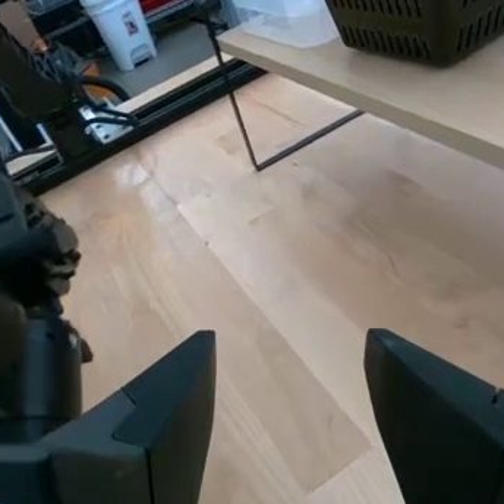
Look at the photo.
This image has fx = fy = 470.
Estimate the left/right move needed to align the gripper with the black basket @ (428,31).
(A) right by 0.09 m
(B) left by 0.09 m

(A) right by 0.09 m

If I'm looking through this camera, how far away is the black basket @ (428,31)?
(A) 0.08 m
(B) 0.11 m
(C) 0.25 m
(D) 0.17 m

(C) 0.25 m

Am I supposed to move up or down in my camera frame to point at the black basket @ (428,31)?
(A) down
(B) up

(B) up

